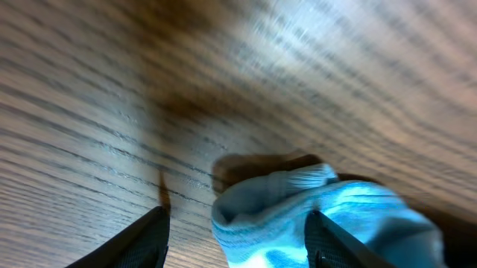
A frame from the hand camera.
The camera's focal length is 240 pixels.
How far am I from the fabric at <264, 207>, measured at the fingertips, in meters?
approximately 0.015 meters
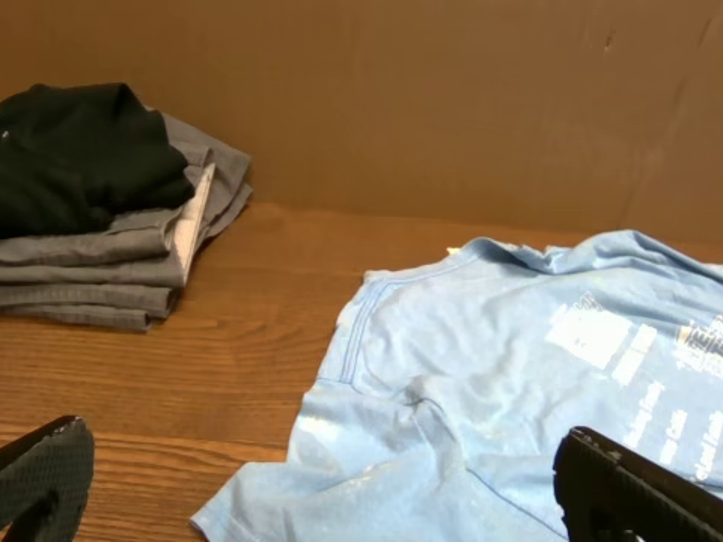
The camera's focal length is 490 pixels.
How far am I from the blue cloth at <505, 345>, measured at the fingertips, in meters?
approximately 0.343 meters
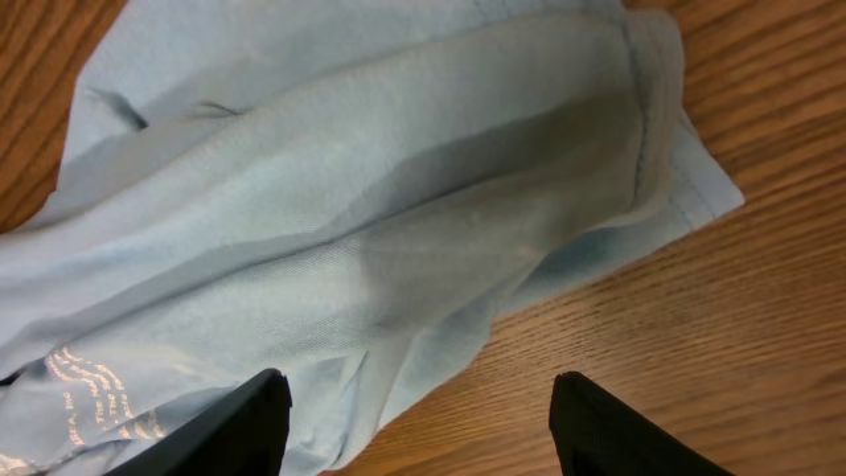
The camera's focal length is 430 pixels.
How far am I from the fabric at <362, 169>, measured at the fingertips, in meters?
approximately 0.077 meters
